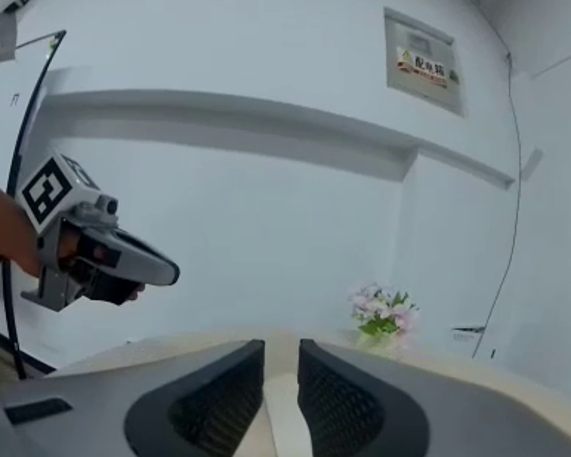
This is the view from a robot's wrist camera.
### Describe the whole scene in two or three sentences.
A gripper with two dark fingers points across a pale surface in a room with plain white walls. On the left, a hand holds a grey and black device with a black-and-white square marker on it, and pink and white flowers with green leaves stand towards the right. A panel with a Chinese label is set high on the wall, and a thin cable runs down the wall at the right.

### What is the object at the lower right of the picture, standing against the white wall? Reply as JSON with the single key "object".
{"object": "bunch of pink and white flowers with green leaves"}

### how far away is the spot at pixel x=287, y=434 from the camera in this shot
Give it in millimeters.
around 218 mm

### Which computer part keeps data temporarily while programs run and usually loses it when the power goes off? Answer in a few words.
RAM (random-access memory)

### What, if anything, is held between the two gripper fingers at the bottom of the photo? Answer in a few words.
Nothing visible

